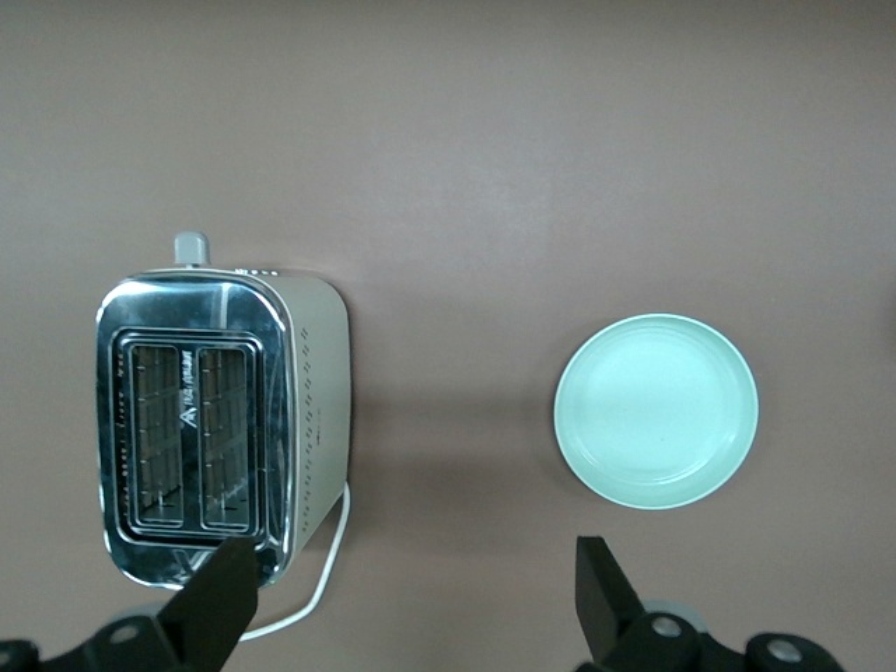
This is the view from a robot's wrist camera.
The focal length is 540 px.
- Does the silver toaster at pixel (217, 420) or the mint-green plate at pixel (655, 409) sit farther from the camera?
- the mint-green plate
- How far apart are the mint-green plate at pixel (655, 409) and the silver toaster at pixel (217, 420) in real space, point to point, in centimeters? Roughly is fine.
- around 41 cm
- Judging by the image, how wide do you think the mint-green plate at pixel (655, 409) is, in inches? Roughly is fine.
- around 8 in
